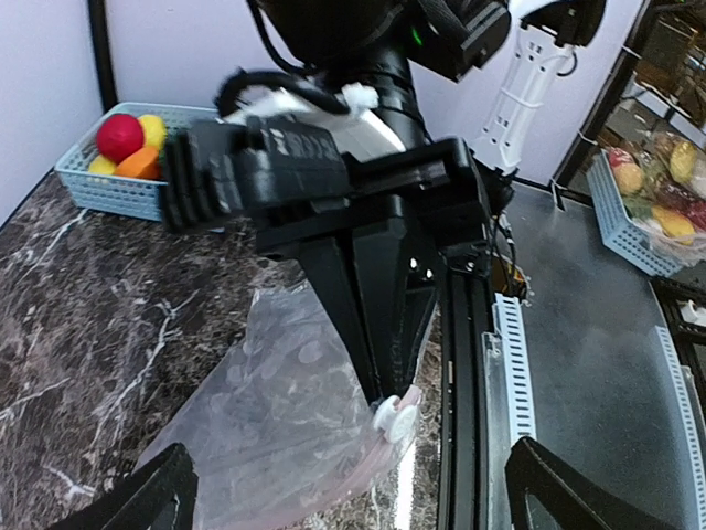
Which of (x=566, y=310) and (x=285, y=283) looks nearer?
(x=285, y=283)

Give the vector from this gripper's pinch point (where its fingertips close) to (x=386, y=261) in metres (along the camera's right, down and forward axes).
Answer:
(0.013, -0.056, 0.044)

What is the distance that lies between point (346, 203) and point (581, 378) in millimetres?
488

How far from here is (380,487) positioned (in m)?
0.33

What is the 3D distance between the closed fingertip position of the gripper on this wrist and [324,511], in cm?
28.4

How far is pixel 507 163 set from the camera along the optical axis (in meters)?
0.45

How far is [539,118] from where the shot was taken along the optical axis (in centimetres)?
62.8

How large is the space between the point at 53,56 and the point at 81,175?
31.3 centimetres

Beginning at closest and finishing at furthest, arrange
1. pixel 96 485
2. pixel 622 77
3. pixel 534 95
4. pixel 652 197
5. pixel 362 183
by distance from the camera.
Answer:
pixel 362 183 → pixel 96 485 → pixel 534 95 → pixel 622 77 → pixel 652 197

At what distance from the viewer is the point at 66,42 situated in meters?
0.50

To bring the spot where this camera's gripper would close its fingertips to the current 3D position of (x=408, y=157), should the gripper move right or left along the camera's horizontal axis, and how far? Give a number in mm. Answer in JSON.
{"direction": "right", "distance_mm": 22}

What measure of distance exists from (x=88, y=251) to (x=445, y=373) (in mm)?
505

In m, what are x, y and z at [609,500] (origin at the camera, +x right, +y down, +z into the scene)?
(0.054, 0.048, 0.053)

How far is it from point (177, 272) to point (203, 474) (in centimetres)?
25.7

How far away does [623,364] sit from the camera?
47.1 centimetres

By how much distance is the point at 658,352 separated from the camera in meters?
0.50

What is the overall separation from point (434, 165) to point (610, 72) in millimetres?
677

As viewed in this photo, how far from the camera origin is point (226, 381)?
0.38 metres

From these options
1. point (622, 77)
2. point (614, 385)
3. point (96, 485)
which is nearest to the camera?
point (96, 485)

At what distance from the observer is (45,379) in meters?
0.33

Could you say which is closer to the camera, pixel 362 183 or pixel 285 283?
pixel 362 183

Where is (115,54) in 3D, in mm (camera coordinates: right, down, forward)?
(-489, -454, 619)

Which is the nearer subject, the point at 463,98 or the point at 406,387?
the point at 406,387

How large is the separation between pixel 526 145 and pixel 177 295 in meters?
0.69

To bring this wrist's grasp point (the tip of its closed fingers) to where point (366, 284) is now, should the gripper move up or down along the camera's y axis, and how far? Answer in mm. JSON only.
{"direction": "up", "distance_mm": 48}

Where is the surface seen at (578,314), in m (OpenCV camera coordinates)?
(0.376, 0.075, 0.523)

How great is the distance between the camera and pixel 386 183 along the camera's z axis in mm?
144
